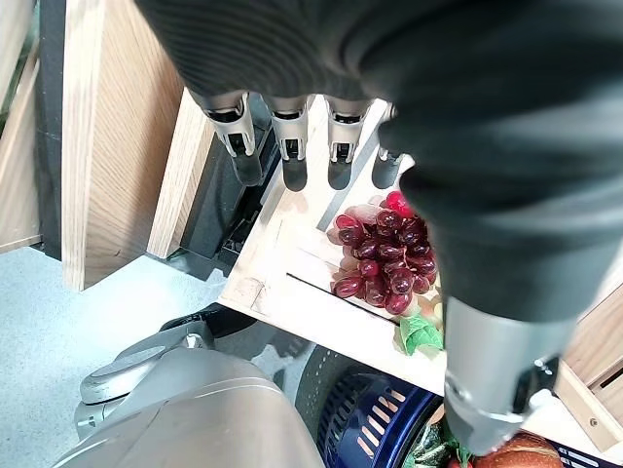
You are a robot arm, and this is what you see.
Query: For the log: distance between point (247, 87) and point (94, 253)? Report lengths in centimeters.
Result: 21.3 cm.
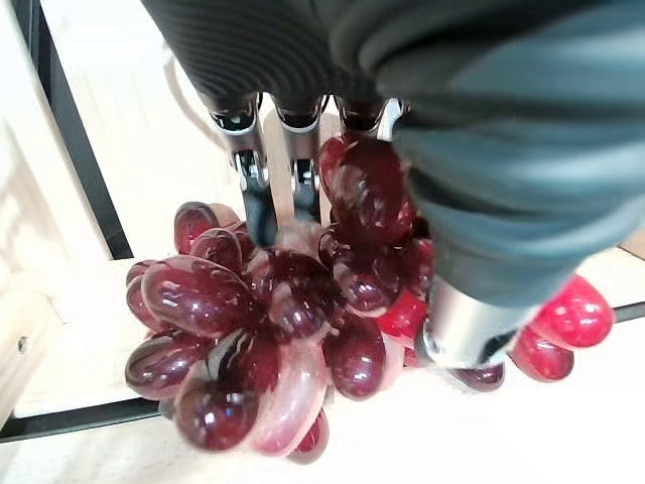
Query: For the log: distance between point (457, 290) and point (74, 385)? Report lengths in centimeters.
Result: 15.8 cm.
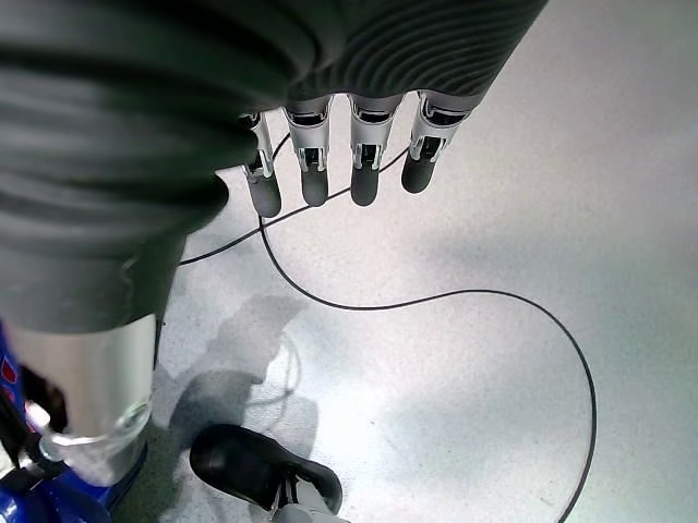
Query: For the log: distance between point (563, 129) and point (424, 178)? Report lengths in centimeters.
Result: 73.6 cm.
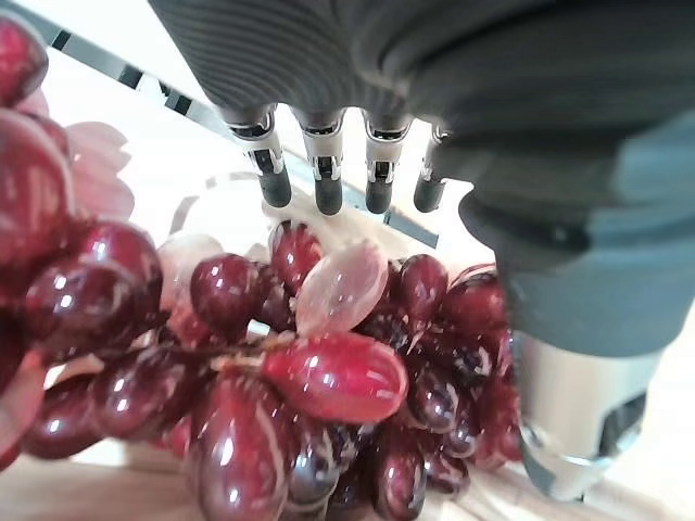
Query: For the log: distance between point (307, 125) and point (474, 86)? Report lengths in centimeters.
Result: 8.4 cm.
